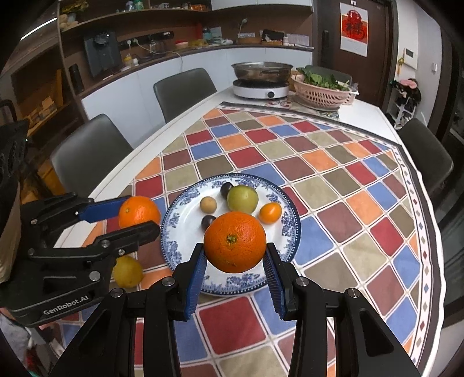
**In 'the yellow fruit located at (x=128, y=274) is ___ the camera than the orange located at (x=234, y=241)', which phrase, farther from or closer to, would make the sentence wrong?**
closer to

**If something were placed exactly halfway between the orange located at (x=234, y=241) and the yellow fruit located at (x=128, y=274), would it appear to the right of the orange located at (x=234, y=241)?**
no

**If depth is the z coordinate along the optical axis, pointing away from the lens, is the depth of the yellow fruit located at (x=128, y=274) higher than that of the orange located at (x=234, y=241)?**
yes

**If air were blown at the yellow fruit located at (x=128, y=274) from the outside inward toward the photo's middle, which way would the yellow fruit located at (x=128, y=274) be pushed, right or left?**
right

